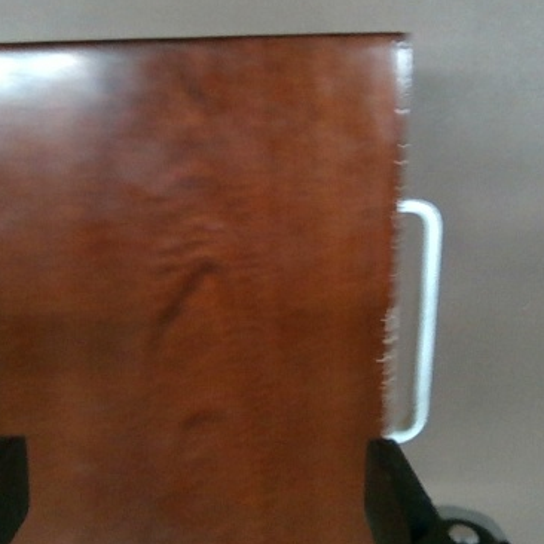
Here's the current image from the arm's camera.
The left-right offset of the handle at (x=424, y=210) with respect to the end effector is 0.18 m to the right.
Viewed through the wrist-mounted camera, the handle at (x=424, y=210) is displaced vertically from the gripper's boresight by 0.07 m up.
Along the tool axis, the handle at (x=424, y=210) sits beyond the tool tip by 0.35 m.
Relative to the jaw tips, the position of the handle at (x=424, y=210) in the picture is higher.
